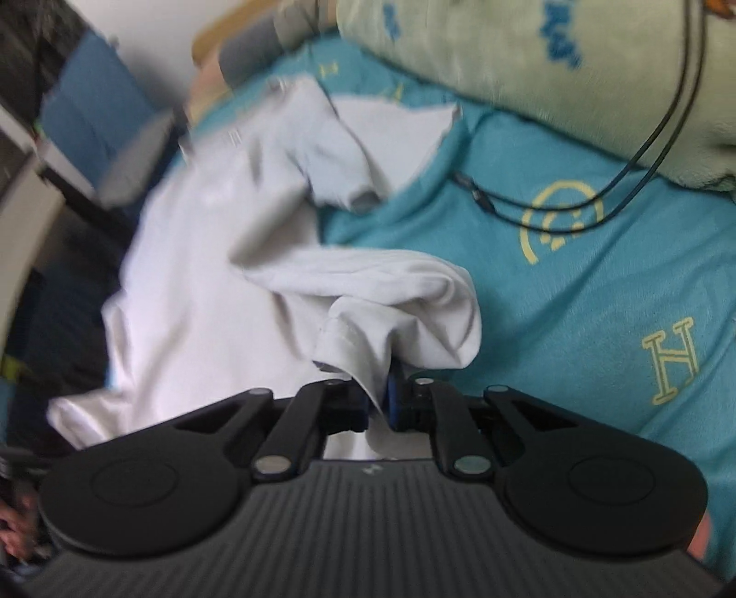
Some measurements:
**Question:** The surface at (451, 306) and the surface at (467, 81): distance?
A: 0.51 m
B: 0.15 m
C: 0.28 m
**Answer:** C

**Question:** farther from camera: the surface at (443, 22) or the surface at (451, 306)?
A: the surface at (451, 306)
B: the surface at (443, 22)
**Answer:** B

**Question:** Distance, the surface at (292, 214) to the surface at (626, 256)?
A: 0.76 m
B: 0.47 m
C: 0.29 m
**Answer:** C

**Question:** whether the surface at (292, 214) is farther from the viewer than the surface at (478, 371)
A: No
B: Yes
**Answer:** B

